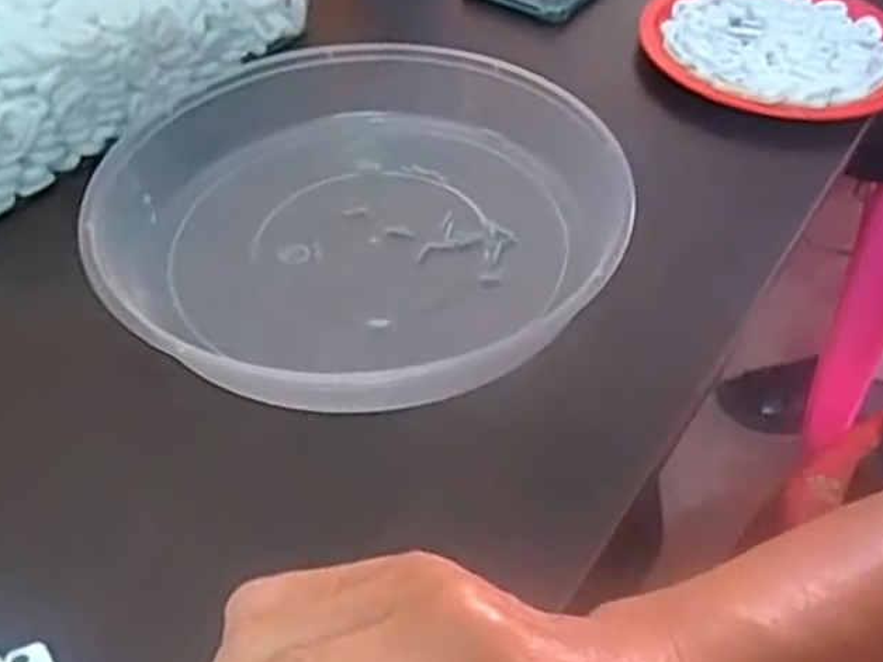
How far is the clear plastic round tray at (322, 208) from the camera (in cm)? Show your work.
Edge pixels: (76, 223), (635, 223)
Real size ≈ 25.7 cm
Size in pixels = 635 - 76 = 559 px
Focal length ≈ 990 px
Depth = focal length · real size / size in pixels = 990 · 25.7 / 559 = 45.5 cm
